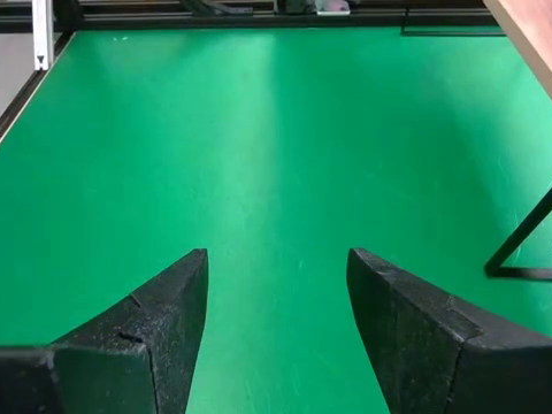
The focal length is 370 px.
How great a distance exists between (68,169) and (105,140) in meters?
0.056

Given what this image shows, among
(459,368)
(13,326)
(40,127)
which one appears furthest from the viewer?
(40,127)

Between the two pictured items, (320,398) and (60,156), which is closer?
(320,398)

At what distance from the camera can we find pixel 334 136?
1.435 feet

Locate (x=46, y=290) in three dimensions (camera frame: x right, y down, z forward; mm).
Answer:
(-200, 73, 310)

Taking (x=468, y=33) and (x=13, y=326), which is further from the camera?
(x=468, y=33)

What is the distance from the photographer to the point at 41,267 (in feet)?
1.065

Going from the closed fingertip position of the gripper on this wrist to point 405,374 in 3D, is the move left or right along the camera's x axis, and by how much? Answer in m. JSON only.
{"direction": "right", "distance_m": 0.024}

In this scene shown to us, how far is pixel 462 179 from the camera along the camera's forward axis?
15.51 inches

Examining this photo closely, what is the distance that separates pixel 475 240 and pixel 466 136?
0.147 metres

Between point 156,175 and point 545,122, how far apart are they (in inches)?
17.72

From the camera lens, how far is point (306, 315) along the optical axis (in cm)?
30.1

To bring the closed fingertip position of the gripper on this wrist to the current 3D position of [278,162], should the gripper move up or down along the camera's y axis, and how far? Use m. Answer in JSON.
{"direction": "up", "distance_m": 0.067}

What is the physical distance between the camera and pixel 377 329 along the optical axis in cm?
8.9

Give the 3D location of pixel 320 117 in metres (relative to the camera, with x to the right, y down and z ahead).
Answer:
(0.053, -0.109, 0.459)

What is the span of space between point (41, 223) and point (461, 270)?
15.52 inches

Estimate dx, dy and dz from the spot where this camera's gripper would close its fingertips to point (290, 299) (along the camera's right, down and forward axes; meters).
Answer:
(0.008, 0.058, 0.200)

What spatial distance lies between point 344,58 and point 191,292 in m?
0.532

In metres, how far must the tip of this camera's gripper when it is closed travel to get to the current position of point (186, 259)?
0.030

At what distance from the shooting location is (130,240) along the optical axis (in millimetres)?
344

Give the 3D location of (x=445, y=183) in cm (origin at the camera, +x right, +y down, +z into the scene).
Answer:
(17.2, -2.4, 39.1)

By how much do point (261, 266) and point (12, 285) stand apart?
222mm

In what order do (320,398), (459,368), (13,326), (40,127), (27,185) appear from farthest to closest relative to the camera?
(40,127) > (27,185) > (13,326) > (320,398) > (459,368)

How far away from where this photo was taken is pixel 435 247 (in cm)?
34.2

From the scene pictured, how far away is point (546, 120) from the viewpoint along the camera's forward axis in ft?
1.493

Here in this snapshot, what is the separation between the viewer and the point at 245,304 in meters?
0.306

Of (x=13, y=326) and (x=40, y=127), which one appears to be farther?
(x=40, y=127)
